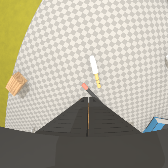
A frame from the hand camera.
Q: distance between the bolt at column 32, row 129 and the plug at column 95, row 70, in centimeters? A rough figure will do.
~23 cm.
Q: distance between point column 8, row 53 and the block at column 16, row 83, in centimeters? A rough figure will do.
~105 cm.
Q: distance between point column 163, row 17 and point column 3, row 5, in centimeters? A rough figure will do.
~132 cm.
